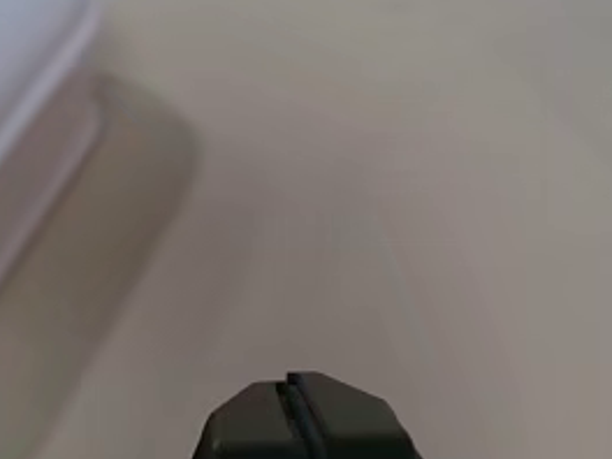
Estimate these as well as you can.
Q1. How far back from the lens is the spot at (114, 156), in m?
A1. 0.142 m from the camera.

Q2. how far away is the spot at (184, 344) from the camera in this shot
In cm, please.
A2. Maybe 12.1 cm.

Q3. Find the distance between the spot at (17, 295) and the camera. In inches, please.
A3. 4.8 in, roughly.

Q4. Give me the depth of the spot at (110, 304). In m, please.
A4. Approximately 0.123 m.

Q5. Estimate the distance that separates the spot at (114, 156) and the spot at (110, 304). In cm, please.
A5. My estimate is 2.9 cm.

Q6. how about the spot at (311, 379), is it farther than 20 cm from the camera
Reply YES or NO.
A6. NO

